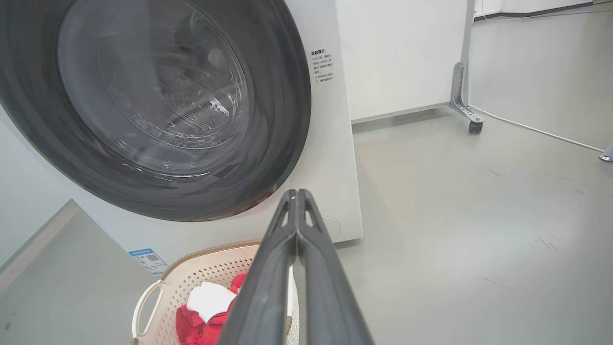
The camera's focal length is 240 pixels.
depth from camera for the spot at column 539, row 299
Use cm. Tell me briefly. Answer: I'd estimate 44.6 cm.
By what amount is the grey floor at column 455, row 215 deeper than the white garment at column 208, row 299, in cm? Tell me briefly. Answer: Approximately 18.5 cm.
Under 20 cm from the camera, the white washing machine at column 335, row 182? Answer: Nope.
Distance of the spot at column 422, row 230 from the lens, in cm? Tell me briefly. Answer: Estimated at 64.3 cm.
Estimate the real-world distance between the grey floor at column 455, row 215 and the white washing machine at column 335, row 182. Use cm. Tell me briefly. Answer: approx 39.0 cm
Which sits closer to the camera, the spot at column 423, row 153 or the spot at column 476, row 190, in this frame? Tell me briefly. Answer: The closer one is the spot at column 476, row 190.
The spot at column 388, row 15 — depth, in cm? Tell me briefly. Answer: It's roughly 82.8 cm from the lens.
